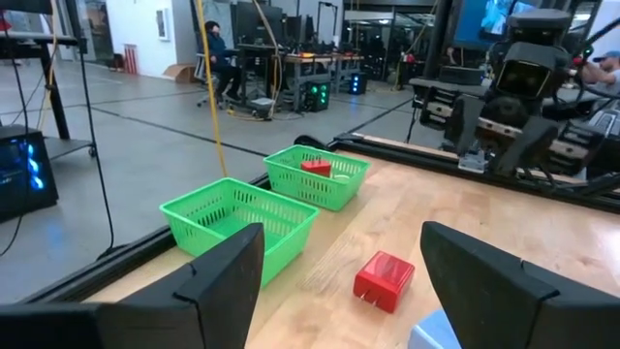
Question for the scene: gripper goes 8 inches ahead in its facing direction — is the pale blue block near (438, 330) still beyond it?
no
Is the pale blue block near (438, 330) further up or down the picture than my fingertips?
down
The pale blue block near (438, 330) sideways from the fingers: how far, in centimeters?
right: 9.1 centimeters
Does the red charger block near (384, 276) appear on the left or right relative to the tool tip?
right
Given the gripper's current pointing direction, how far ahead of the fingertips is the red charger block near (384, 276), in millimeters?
163 millimeters
